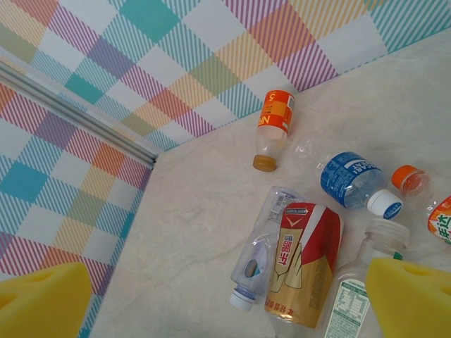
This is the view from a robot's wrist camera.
The orange-capped bottle at column 407, row 177, relative to the gripper: left side or right side?
Right.
remaining gripper advance to the orange-capped bottle at column 407, row 177 (inches)? Roughly is fine. Spell it out.
Eight inches.
